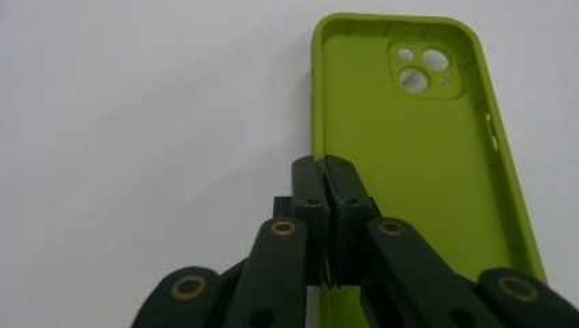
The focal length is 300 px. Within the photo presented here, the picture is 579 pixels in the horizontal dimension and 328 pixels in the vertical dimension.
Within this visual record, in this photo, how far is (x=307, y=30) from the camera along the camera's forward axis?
167 millimetres

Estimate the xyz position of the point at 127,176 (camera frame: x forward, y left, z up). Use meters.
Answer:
(0.134, 0.074, -0.006)

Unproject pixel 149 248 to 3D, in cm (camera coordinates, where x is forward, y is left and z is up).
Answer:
(12.2, 5.8, -3.5)

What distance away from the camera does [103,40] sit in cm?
16.5

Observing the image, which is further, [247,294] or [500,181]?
[500,181]

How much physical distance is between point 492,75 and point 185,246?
173mm

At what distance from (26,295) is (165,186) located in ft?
0.215

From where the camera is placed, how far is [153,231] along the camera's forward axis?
0.125 metres

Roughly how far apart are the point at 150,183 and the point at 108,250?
3.2cm

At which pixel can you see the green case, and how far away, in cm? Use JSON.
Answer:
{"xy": [410, 157], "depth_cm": 10.7}

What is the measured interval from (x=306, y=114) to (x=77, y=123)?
113 mm

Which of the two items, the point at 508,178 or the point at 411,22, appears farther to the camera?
the point at 411,22

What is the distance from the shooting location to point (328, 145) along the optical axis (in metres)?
0.109

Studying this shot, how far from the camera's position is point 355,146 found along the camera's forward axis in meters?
0.109

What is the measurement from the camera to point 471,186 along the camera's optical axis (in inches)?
4.08

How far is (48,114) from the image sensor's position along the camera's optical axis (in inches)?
5.78

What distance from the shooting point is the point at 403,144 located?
0.110 meters

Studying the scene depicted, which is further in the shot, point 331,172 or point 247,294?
point 331,172
